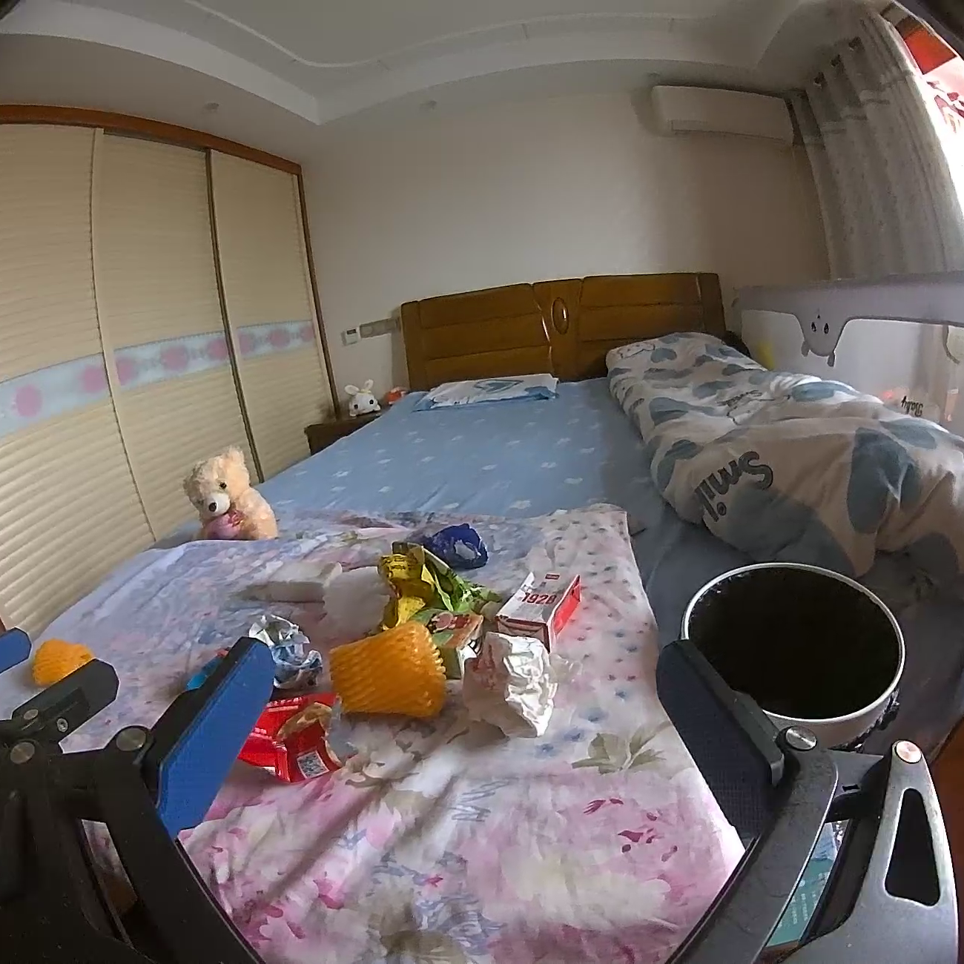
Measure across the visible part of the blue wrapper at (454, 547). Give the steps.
Real size ≈ 4.9 cm
Edges: (445, 528), (465, 569)
Apparent size = sqrt((465 - 445)^2 + (569 - 528)^2) = 46 px
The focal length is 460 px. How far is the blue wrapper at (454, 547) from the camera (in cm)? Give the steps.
Distance from the camera = focal length * real size / apparent size = 460 * 4.9 / 46 = 49.0 cm
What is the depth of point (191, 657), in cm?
40.7
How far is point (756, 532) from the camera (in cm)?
48.8
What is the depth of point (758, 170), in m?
1.559
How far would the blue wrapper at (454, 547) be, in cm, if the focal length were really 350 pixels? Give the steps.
Distance from the camera = focal length * real size / apparent size = 350 * 4.9 / 46 = 37.3 cm
